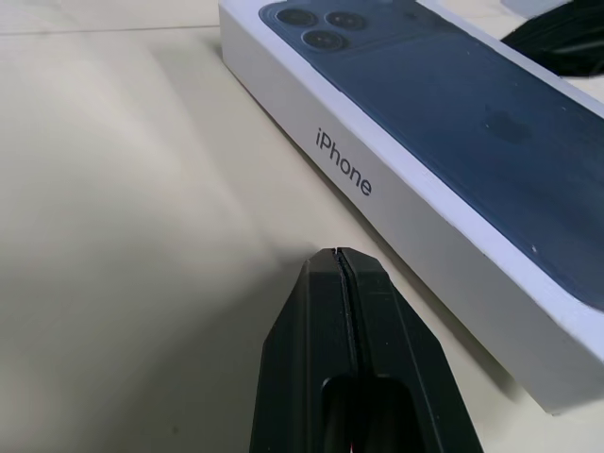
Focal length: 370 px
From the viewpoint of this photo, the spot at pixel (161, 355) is 8.6 cm away.
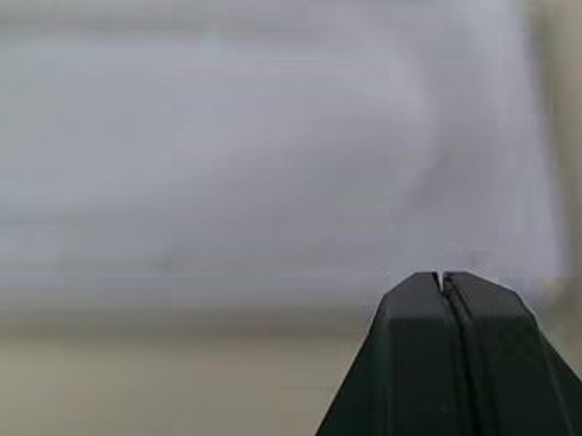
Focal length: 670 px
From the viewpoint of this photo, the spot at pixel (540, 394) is 6.3 cm away.
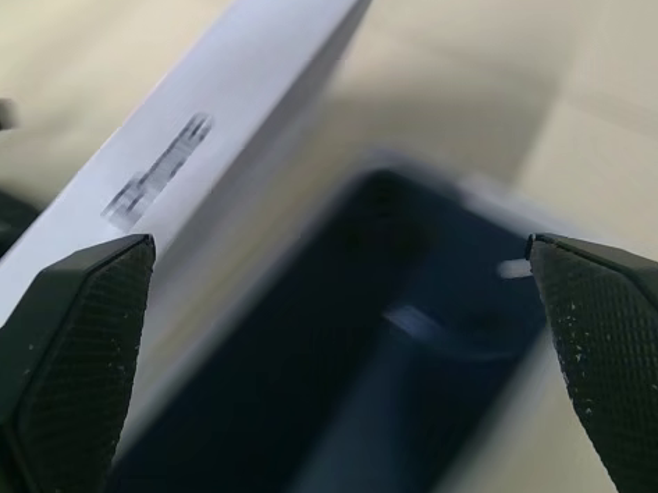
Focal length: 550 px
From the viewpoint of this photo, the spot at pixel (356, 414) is 16.9 cm away.
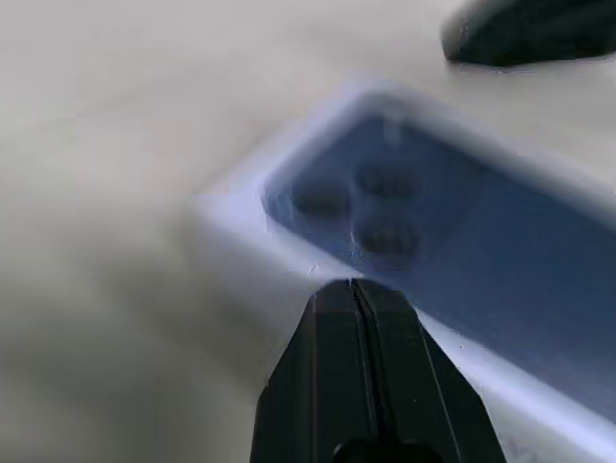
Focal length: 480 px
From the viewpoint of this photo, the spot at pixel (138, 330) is 12.5 cm away.
